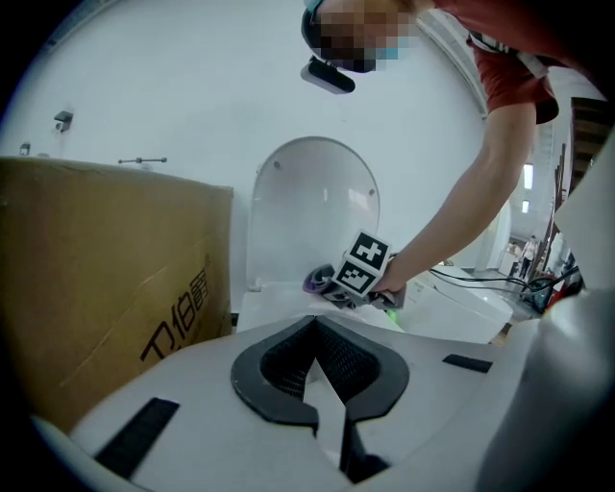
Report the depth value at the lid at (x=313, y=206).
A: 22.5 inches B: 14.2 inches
B
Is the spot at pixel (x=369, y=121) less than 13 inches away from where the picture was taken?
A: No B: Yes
A
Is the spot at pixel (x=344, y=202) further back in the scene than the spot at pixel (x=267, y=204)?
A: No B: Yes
B
